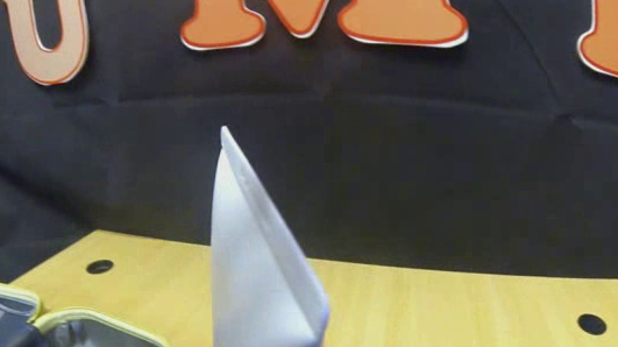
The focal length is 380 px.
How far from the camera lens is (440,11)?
38.5 cm

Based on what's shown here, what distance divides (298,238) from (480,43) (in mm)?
418

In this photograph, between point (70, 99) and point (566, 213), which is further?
point (70, 99)

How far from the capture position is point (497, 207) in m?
0.494

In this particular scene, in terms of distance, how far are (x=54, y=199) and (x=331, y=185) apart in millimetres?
589

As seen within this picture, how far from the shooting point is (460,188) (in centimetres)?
49.4

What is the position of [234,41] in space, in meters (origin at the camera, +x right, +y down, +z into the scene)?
(-0.086, -0.195, 0.461)

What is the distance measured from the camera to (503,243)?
52.1cm

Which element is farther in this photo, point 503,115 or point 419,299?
point 419,299

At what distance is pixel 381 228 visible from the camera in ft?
1.832

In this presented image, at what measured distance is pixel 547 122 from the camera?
41.8 cm

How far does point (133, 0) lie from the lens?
464 millimetres

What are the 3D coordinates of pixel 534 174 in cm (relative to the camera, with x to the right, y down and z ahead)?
(30.3, -1.5, 45.5)

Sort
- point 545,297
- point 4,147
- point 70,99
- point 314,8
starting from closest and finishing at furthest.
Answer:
point 314,8 < point 545,297 < point 70,99 < point 4,147

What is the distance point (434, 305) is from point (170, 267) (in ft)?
1.421

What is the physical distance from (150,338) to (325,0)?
0.464m

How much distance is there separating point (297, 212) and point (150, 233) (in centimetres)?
31.3

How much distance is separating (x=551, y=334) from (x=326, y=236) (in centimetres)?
37.8

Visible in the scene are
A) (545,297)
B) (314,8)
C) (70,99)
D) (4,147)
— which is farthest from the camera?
(4,147)

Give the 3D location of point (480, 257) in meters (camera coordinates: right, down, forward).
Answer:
(0.270, 0.132, 0.544)

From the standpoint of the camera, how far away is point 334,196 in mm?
548

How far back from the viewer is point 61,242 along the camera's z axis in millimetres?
711

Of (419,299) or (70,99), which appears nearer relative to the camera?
(419,299)
